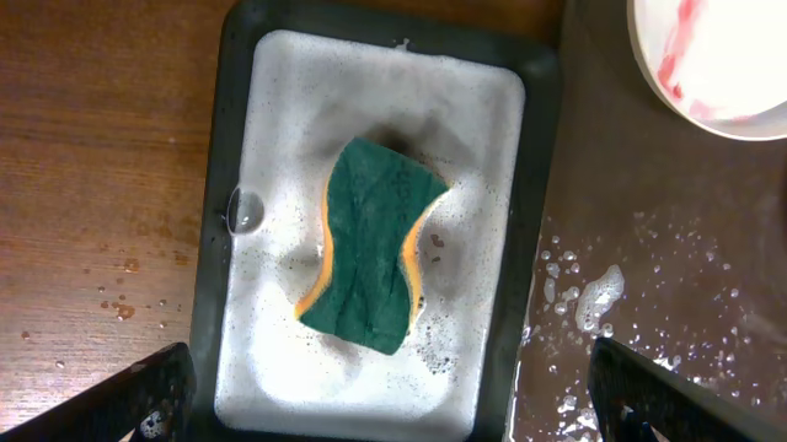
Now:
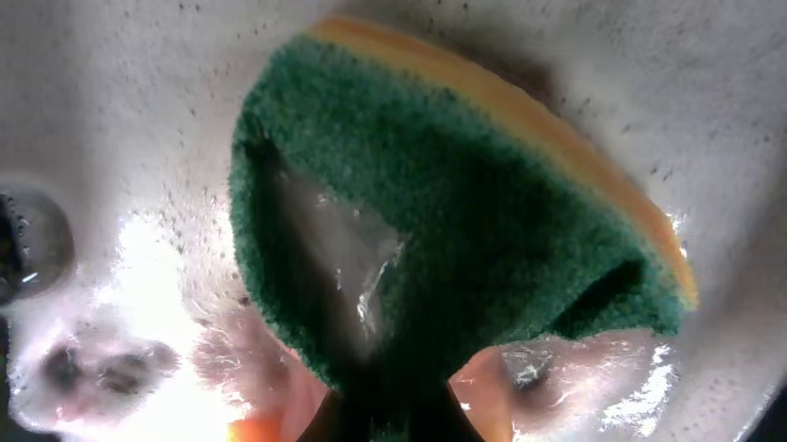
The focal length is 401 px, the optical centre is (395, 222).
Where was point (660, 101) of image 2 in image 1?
[449, 162]
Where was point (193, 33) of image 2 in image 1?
[315, 142]
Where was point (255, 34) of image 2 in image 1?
[333, 143]
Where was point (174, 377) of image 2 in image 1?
[281, 272]
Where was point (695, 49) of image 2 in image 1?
[455, 149]
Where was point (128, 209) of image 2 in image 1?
[281, 197]
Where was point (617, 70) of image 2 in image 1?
[436, 154]
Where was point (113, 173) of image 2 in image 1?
[279, 184]
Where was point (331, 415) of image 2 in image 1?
on the gripper
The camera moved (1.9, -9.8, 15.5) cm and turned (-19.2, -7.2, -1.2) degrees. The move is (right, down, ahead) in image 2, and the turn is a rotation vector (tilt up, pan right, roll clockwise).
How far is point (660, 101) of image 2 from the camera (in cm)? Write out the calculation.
Match in image 1: (449, 162)
Lens distortion: small
With the camera's turn undone = (449, 162) rotated by (19.2, 7.2, 1.2) degrees = (515, 9)
Disparity in x = 515 − 660 = -145 px
Pixels from centre = 515 − 395 = 120 px
Depth = (focal length × move right − pixels from centre × move ahead) ÷ disparity = (401 × 1.9 − 120 × 15.5) ÷ (-145) = (761.9 − 1860) ÷ (-145) = -1098.1 ÷ (-145) = 7.6 cm
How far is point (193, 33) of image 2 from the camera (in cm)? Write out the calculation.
Match in image 1: (315, 142)
Lens distortion: small
With the camera's turn undone = (315, 142) rotated by (19.2, 7.2, 1.2) degrees = (363, -13)
Disparity in x = 363 − 193 = 170 px
Pixels from centre = 363 − 395 = -32 px
Depth = (focal length × move right − pixels from centre × move ahead) ÷ disparity = (401 × 1.9 − (-32) × 15.5) ÷ 170 = (761.9 − (-496)) ÷ 170 = 1257.9 ÷ 170 = 7.4 cm
